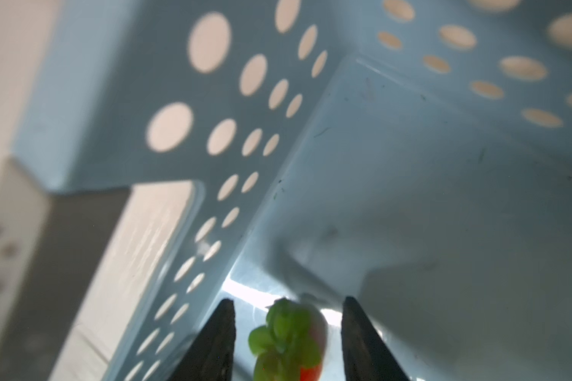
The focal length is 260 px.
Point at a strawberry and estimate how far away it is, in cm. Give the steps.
Position in the image: (286, 343)
Edges: (248, 341), (322, 353)
Size in pixels = √((322 - 248)² + (353 - 341)²) = 75 px
Actual size ≈ 3.0 cm
Distance = focal length · actual size / size in pixels = 260 · 3.0 / 75 = 10.4 cm
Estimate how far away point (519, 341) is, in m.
0.087
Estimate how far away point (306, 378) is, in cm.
9.8
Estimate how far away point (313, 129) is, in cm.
10.4
